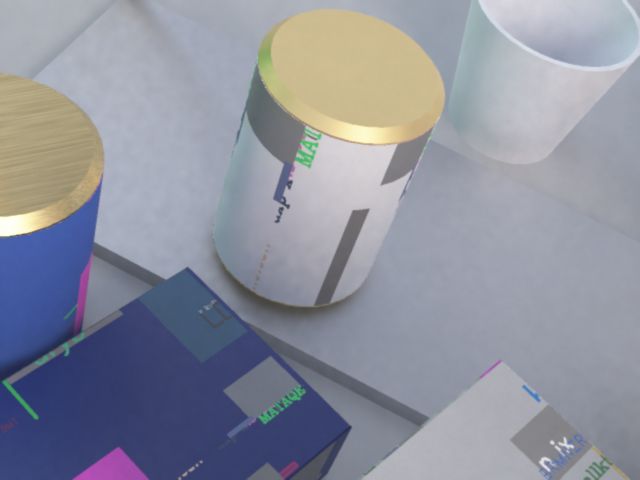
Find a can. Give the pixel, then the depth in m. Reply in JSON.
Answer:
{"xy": [323, 154], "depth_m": 0.393}

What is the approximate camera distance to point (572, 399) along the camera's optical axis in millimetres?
472

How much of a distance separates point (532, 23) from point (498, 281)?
163 millimetres

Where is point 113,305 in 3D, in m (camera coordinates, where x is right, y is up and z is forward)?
(-0.088, -0.028, 0.455)

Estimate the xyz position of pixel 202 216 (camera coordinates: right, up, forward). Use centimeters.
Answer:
(-5.3, 1.1, 48.7)

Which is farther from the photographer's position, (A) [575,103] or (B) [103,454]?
(A) [575,103]

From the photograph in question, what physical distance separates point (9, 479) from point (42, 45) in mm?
264

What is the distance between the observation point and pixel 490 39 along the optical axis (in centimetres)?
52.1

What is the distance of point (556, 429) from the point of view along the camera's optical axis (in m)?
0.271

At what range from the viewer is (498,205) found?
0.539 m

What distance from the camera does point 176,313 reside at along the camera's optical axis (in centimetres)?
41.2

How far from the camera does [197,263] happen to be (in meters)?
0.469

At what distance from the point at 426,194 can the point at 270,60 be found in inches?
6.22

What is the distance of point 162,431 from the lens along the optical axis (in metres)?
0.378

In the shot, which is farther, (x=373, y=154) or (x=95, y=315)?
(x=95, y=315)

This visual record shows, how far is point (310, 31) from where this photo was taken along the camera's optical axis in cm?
41.3

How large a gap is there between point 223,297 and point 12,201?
0.140m

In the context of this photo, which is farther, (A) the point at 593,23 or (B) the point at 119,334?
(A) the point at 593,23
